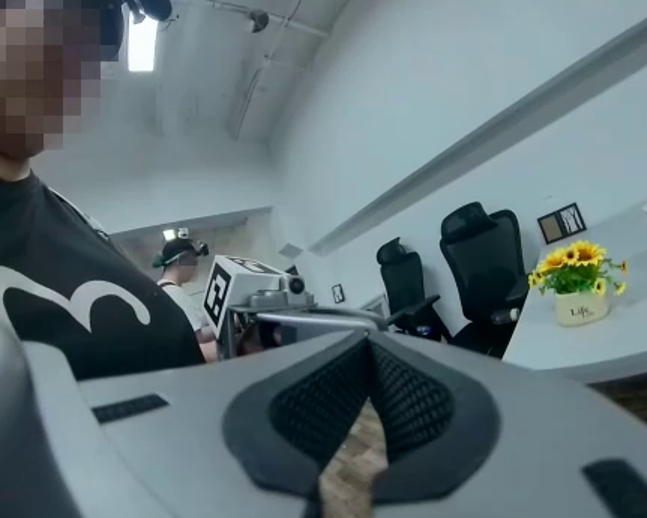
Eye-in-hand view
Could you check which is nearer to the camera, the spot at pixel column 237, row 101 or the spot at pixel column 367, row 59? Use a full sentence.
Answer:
Of the spot at pixel column 237, row 101 and the spot at pixel column 367, row 59, the lower depth value goes to the spot at pixel column 367, row 59.
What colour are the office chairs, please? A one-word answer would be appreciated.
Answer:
Black
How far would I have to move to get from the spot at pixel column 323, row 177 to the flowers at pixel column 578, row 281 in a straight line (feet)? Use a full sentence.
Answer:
The direct distance between the spot at pixel column 323, row 177 and the flowers at pixel column 578, row 281 works out to 6.6 ft.
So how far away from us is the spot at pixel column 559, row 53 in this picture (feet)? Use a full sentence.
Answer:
The camera is separated from the spot at pixel column 559, row 53 by 1.3 ft.
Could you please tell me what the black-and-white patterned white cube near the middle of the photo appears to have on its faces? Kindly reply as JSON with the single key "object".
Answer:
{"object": "square fiducial-style markers"}
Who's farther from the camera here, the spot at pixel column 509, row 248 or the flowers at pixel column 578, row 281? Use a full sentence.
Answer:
Of the spot at pixel column 509, row 248 and the flowers at pixel column 578, row 281, the one sitting further away is the spot at pixel column 509, row 248.
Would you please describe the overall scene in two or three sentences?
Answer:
This is a tilted, wide-angle view of an indoor room with pale walls and a high ceiling, with dark gripper fingers in the foreground. Two people wearing headgear are on the left, near a device with a patterned white cube. On the right are black chairs and a white table with a potted arrangement on it.
